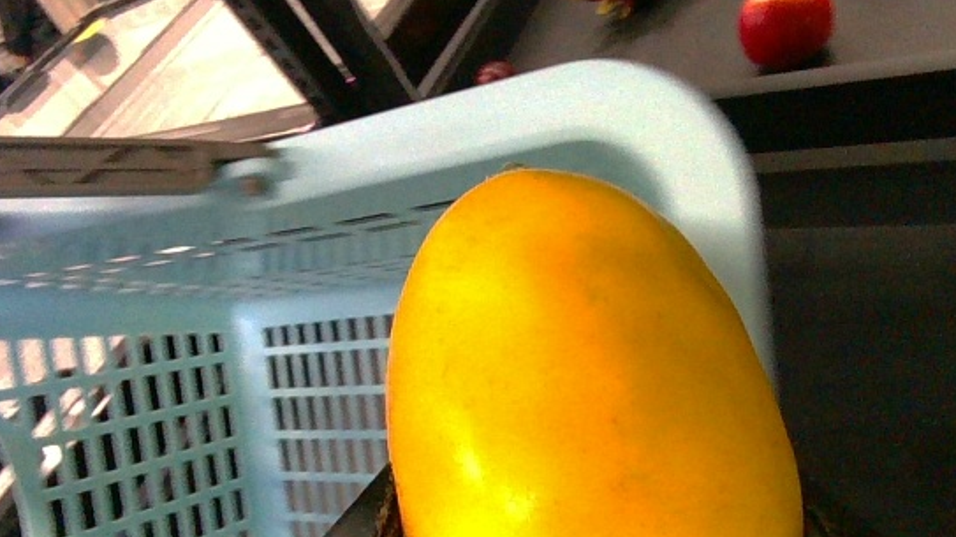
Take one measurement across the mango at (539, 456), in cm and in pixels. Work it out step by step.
Actual size ≈ 4.5 cm
Edge pixels: (392, 460), (792, 450)
Size in the image = √((792 − 392)² + (460 − 450)²) = 400 px
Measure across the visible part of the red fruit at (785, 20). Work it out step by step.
Actual size ≈ 9.0 cm
Edge pixels: (738, 20), (831, 20)
Size in the image = 831 − 738 = 93 px
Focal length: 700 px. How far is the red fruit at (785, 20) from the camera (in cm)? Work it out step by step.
Distance = focal length × actual size ÷ size in the image = 700 × 9.0 ÷ 93 = 67.7 cm
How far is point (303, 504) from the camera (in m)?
0.442
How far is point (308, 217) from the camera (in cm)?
22.0
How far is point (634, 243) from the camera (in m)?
0.080
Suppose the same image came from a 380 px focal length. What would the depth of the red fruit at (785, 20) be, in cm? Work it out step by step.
Distance = focal length × actual size ÷ size in the image = 380 × 9.0 ÷ 93 = 36.8 cm
